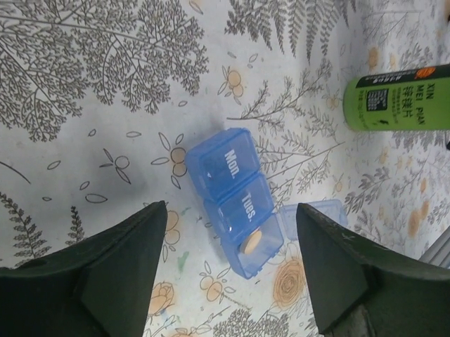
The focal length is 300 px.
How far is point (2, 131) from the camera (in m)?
0.117
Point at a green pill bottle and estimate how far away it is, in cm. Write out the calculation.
Pixel: (448, 96)
Endpoints: (425, 67), (431, 129)
Size in pixels = √((431 − 425)² + (129 − 67)²) = 62 px
Physical size ≈ 4.7 cm
Depth = focal length × physical size ÷ size in pixels = 300 × 4.7 ÷ 62 = 22.7 cm
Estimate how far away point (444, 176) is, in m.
0.479
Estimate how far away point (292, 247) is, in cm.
24.3
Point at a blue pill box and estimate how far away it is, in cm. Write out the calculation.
Pixel: (221, 161)
Endpoints: (192, 181), (253, 145)
Size in pixels = √((253 − 192)² + (181 − 145)²) = 71 px
Physical size ≈ 4.0 cm
Depth = focal length × physical size ÷ size in pixels = 300 × 4.0 ÷ 71 = 16.9 cm
